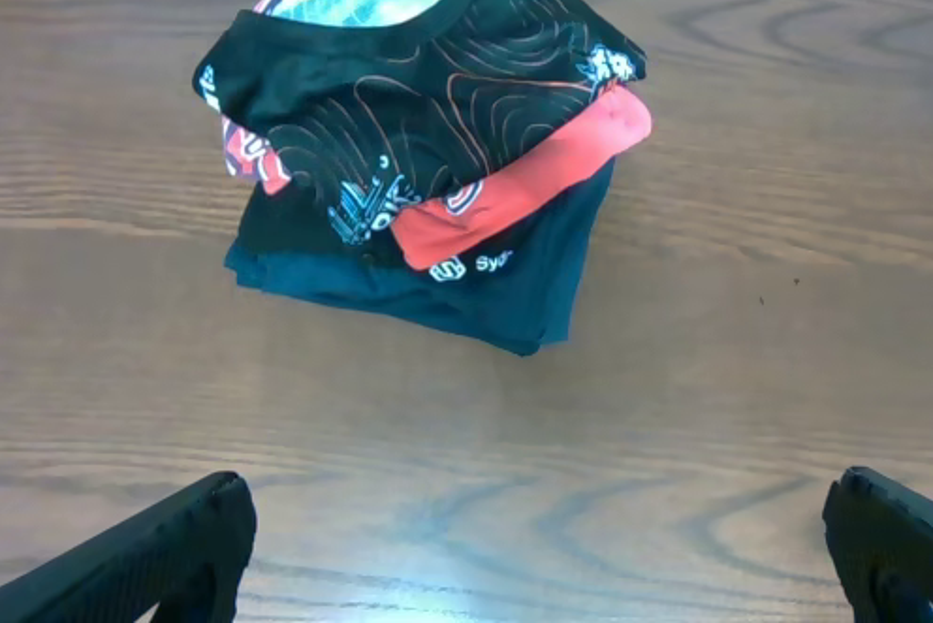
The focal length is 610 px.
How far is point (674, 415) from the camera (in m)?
0.48
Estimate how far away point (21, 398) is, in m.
0.44
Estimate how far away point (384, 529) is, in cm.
44.0
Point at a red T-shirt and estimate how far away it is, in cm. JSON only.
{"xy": [538, 160], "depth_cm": 42.0}
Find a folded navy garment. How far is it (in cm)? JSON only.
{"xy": [499, 285], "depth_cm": 43.2}
